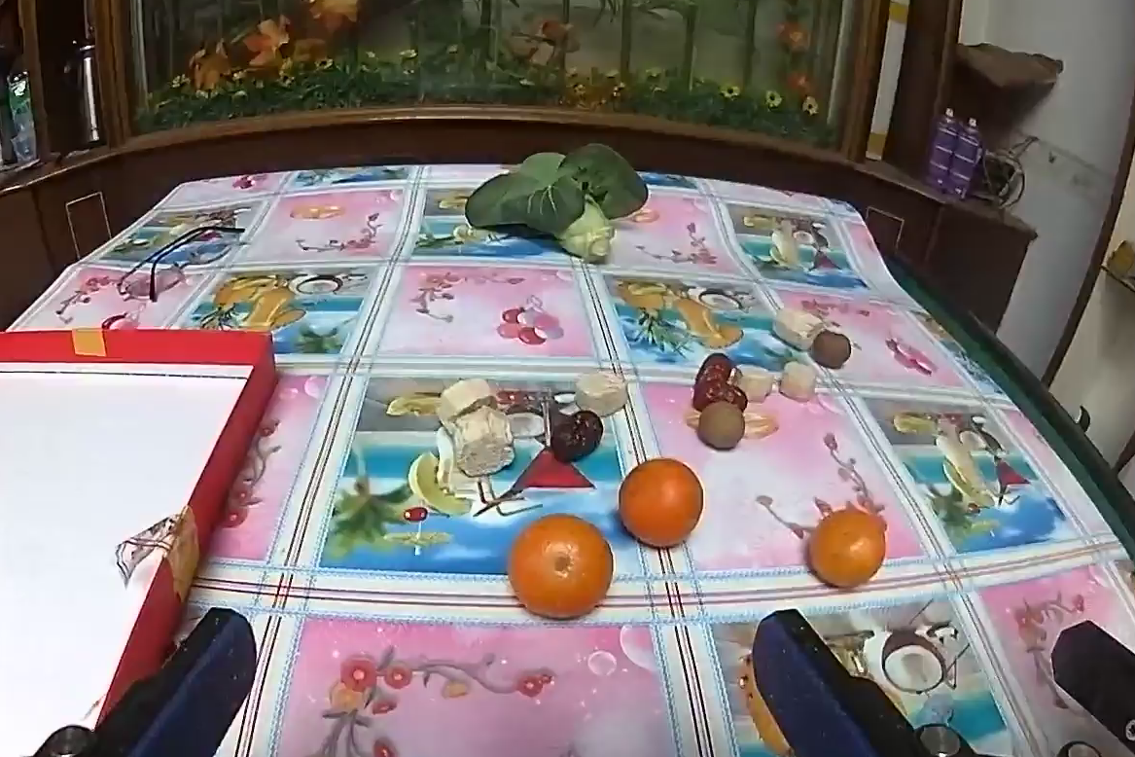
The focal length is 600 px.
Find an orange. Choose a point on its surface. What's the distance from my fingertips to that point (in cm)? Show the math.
Where the fingertips would meet: pixel (503, 596), depth ≈ 13.1 cm
Orange: pixel (557, 560), depth ≈ 18.7 cm
Forward = object depth − fingertip depth = 18.7 − 13.1 = 5.6 cm
Right of the fingertips ≈ 1.7 cm
Down from the fingertips ≈ 0.4 cm
Straight-line distance = √(forward² + right² + down²) = √(5.6² + 1.7² + 0.4²) = 5.9 cm
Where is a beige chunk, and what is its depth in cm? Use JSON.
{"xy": [600, 389], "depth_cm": 28.4}
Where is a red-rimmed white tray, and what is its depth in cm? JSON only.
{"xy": [12, 499], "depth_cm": 20.9}
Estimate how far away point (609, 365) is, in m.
0.326
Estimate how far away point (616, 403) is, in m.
0.289
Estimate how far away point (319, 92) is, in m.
1.116
